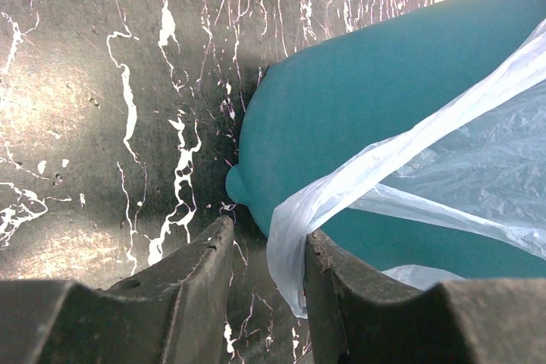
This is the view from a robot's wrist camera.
lateral correction for the round teal plastic bin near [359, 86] ... right: 5.5 cm
the trash bag near [487, 172] lateral displacement from the gripper axis ... right: 10.8 cm
the trash bag near [487, 172] distance along gripper axis ... 2.4 cm
fingertip approach offset of the round teal plastic bin ... 8.5 cm
